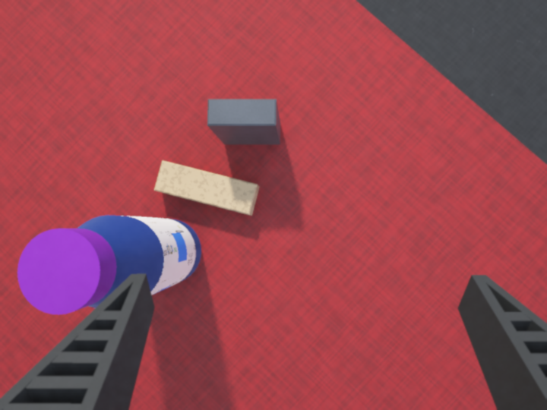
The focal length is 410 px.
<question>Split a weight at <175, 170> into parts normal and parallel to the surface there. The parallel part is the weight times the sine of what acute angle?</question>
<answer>0°</answer>
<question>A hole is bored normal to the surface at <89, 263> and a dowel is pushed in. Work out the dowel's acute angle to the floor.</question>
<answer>90°</answer>
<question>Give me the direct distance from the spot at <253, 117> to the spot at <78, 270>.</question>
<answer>117 mm</answer>
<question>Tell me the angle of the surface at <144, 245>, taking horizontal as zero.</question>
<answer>72°</answer>
